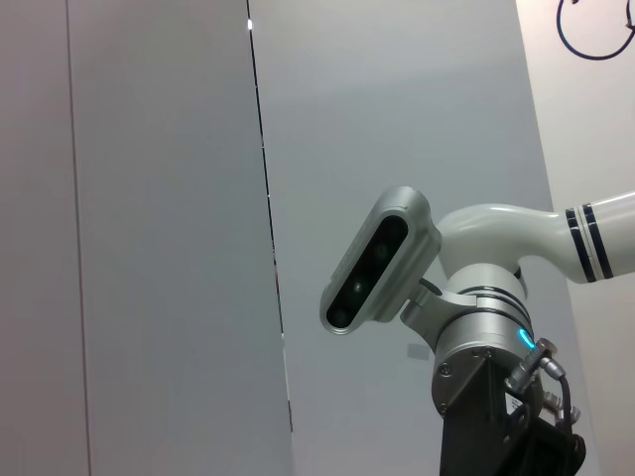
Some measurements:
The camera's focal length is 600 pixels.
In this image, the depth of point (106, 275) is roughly 0.578 m.
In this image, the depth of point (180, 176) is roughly 0.730 m.
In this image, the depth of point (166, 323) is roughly 0.657 m.
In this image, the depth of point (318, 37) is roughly 0.948 m.
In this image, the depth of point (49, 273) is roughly 0.510 m.
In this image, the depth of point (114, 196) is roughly 0.608 m.
